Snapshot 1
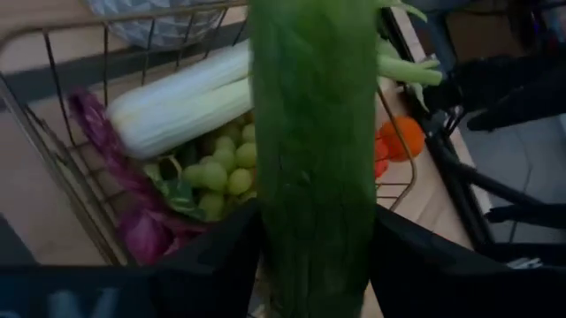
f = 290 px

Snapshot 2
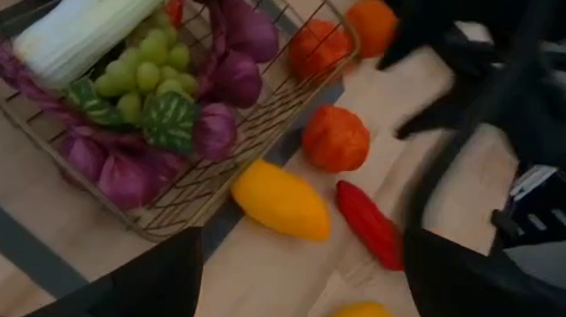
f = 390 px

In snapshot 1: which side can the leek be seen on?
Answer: left
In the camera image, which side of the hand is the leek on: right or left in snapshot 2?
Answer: left
